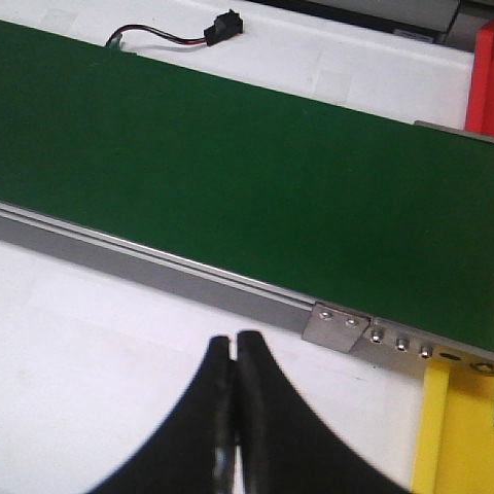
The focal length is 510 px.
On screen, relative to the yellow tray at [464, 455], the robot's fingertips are higher.
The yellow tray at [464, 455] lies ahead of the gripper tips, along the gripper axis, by 15.6 cm.
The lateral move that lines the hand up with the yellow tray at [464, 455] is 14.3 cm right.
